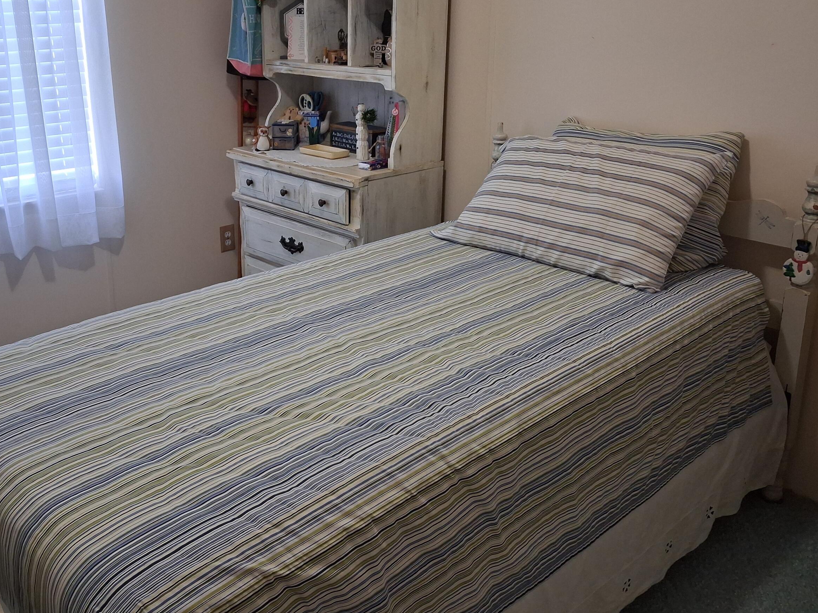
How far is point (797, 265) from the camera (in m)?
2.06
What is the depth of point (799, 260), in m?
2.06
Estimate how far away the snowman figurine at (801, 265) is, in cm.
207.2
